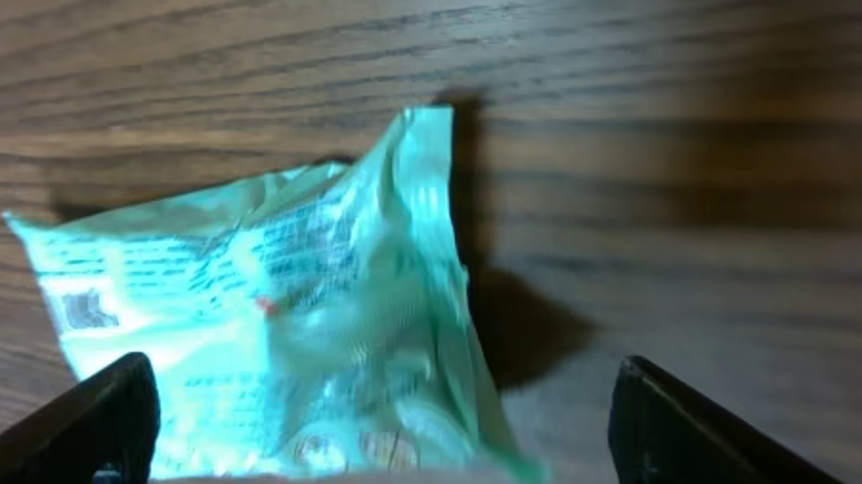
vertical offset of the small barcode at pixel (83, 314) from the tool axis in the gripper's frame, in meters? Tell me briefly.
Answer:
You'd move 0.024 m down.
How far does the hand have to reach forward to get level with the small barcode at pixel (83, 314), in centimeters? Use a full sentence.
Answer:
In the pointing direction, the distance still to close between the jaws and the small barcode at pixel (83, 314) is 4.7 cm.
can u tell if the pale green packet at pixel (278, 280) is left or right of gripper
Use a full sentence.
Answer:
Relative to my fingers, the pale green packet at pixel (278, 280) is on my left.
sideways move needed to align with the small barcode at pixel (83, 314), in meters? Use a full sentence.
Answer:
The arm's lateral step to align the jaws with the small barcode at pixel (83, 314) is 0.072 m to the left.
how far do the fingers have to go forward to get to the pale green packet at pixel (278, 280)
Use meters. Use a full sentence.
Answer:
Along where the gripper points, the separation between its tips and the pale green packet at pixel (278, 280) is 0.033 m.
